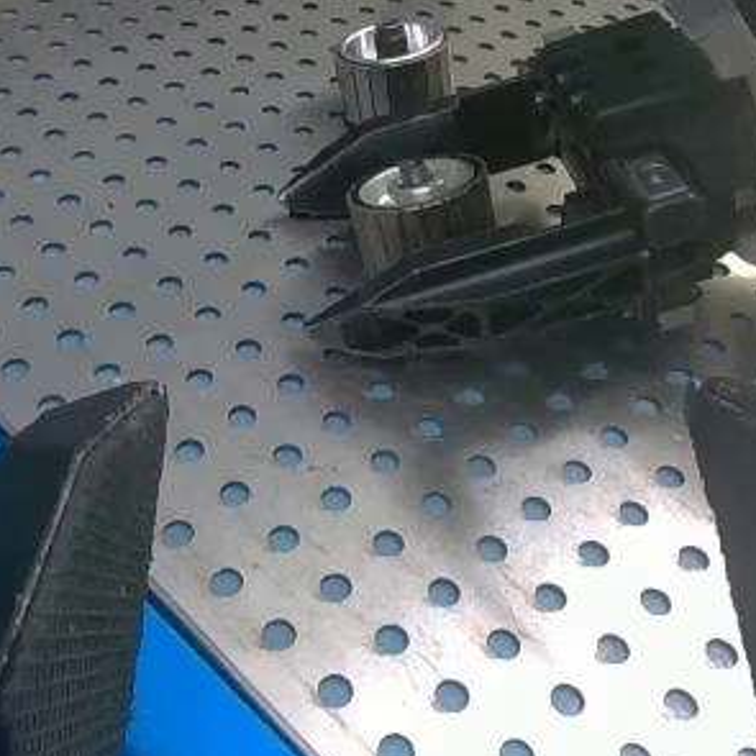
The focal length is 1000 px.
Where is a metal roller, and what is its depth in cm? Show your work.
Position in the image: (419, 203)
Edge pixels: (356, 231), (487, 178)
Apparent size = √((487 - 356)² + (231 - 178)²) = 141 px
Actual size ≈ 3.4 cm
Distance from the camera = focal length × actual size / apparent size = 1000 × 3.4 / 141 = 24.1 cm
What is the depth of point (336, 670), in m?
0.178
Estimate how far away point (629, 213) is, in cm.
21.2
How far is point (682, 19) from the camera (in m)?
0.204
